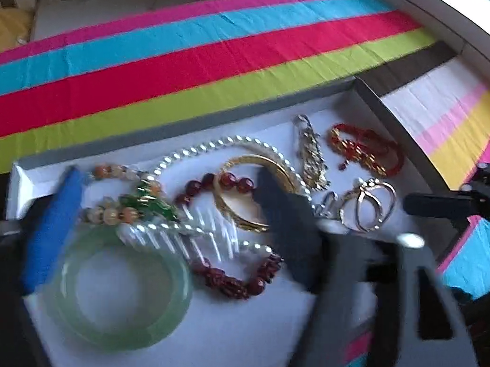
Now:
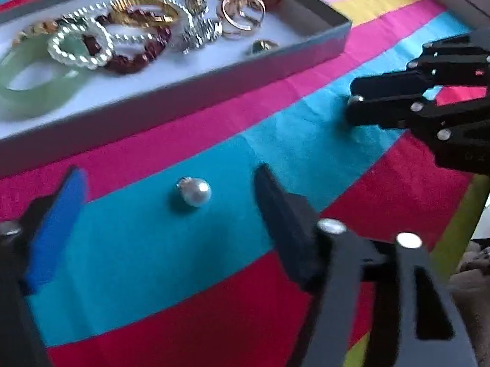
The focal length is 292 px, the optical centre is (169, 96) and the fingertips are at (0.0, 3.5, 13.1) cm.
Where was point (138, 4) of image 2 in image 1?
[242, 165]
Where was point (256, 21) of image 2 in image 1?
[382, 209]
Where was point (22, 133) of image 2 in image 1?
out of view
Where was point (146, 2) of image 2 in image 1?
[249, 160]
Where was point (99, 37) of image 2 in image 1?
[197, 241]
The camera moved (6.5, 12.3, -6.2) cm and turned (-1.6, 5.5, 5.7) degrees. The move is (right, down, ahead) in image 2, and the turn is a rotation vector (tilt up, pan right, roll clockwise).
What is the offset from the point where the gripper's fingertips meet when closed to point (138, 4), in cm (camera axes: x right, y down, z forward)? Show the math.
Same point in image 1: (242, 165)
Lens distortion: small
Without the rotation = (242, 165) rotated by (1.6, -5.5, -5.7) degrees = (218, 149)
Shift in y = 149 - 4 = 145 px
Pixels from centre = 149 - 96 = 53 px
Depth = (focal length * move down - pixels from centre * move ahead) / shift = (292 * 12.3 - 53 * (-6.2)) / 145 = (3591.6 - (-328.6)) / 145 = 3920.2 / 145 = 27.0 cm
Right of the camera: about -3.0 cm
Down from the camera: about -8.9 cm
Offset = (right, down, depth) - fingertips = (-3.0, -8.9, 27.0) - (0.0, 3.5, 13.1) = (-3.0, -12.4, 13.9) cm
Would the fingertips close on that exact spot? no
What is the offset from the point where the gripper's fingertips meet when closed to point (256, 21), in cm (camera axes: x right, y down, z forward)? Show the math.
Same point in image 1: (382, 209)
Lens distortion: too large to triangulate
Estimated depth: about 23.7 cm
Right of the camera: about 7.4 cm
Down from the camera: about -6.4 cm
Offset = (right, down, depth) - fingertips = (7.4, -6.4, 23.7) - (0.0, 3.5, 13.1) = (7.4, -9.9, 10.6) cm
Would the fingertips close on that exact spot? no
